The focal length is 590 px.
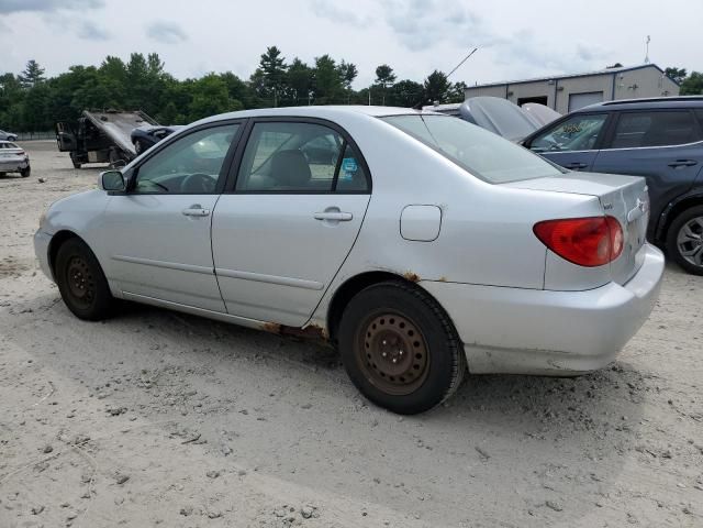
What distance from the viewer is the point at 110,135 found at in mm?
20750

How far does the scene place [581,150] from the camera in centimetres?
670

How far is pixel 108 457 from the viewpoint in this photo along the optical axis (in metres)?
2.87

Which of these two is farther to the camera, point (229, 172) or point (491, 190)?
point (229, 172)

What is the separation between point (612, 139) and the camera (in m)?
6.52

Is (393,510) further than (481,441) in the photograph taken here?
No

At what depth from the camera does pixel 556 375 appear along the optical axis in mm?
2793

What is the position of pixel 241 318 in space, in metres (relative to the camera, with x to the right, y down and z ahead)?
(-0.71, 0.35, 3.76)

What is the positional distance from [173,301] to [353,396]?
1.54m

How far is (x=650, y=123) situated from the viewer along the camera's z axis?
6324 mm

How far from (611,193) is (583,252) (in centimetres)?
44

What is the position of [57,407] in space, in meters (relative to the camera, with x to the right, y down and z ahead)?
(-1.69, 0.82, 3.38)

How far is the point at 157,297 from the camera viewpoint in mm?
4234

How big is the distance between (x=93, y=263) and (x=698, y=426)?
418 cm

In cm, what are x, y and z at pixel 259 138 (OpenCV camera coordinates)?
(-58, -80, 374)

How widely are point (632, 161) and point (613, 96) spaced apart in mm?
16565

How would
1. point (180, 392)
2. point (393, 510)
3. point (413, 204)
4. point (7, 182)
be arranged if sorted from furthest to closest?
point (7, 182) → point (180, 392) → point (413, 204) → point (393, 510)

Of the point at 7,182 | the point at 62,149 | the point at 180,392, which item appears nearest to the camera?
the point at 180,392

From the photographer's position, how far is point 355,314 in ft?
10.4

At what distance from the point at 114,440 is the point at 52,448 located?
296mm

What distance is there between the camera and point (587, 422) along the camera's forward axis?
10.1 ft

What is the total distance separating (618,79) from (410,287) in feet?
69.2

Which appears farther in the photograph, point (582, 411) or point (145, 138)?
point (145, 138)
